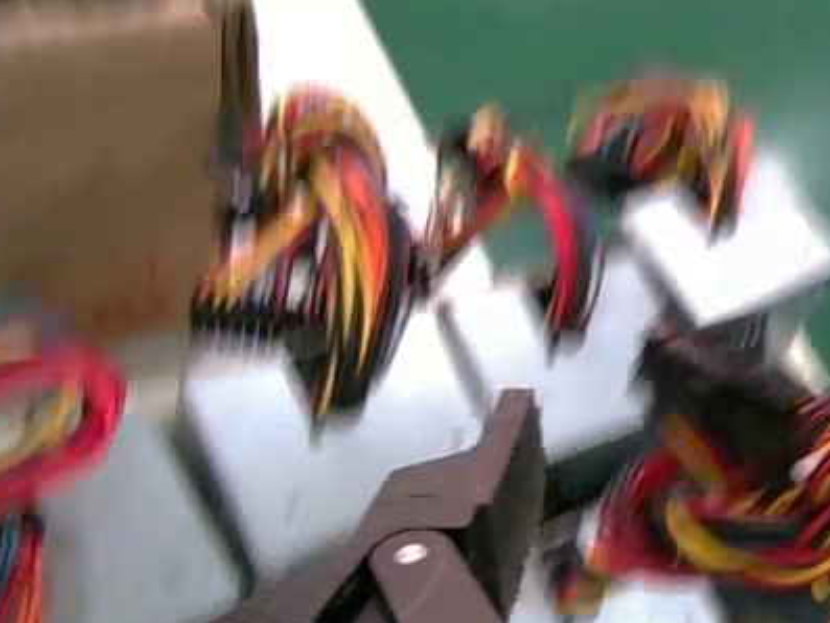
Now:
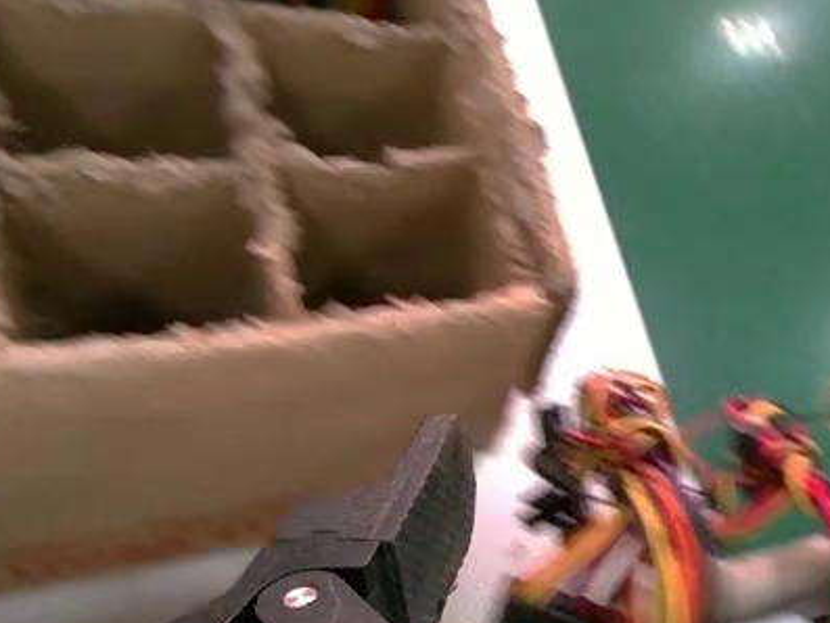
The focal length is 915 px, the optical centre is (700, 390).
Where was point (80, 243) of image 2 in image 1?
out of view
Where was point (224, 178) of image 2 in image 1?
out of view
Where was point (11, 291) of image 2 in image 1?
out of view
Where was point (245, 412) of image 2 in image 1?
out of view
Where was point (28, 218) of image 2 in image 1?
out of view
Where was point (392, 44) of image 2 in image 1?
out of view
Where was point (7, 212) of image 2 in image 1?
out of view
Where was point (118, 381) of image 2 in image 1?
out of view
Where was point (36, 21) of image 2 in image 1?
out of view
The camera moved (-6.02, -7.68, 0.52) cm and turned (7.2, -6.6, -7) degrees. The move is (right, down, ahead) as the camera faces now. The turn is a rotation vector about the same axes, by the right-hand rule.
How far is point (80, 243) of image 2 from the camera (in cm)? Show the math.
In image 1: out of view, so can't triangulate
Depth ≈ 33.7 cm
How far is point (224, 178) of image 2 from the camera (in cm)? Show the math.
In image 1: out of view, so can't triangulate
Depth ≈ 33.6 cm
